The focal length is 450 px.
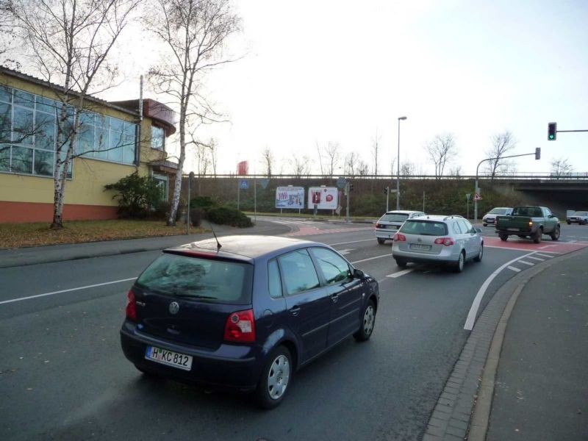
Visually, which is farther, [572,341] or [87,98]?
[87,98]

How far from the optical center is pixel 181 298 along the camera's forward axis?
158 inches

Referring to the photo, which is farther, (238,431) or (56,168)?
(56,168)

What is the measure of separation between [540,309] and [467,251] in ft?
18.1

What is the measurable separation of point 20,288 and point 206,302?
689cm

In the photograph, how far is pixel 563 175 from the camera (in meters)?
59.1

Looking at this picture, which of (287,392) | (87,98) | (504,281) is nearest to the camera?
(287,392)

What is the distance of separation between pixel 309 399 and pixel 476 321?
13.7 ft

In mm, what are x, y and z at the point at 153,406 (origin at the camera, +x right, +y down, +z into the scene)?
(-1233, 1641, 3930)

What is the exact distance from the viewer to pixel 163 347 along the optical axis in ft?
13.1

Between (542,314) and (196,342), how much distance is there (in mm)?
6260

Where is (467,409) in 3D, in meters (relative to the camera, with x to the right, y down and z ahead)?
(1.61, 1.75, 4.14)

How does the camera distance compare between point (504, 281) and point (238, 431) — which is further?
point (504, 281)

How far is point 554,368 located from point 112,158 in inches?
1098

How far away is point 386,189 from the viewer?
4188cm

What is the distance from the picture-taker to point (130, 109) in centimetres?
3130

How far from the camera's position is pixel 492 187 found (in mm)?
59406

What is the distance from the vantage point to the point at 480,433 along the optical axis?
3.65m

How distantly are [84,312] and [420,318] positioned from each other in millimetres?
5433

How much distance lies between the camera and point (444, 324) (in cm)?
714

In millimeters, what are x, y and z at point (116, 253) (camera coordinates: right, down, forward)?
(-6018, 1109, 15125)

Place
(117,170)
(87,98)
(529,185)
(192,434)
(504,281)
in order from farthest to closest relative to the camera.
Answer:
(529,185) → (117,170) → (87,98) → (504,281) → (192,434)

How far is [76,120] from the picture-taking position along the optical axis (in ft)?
65.3
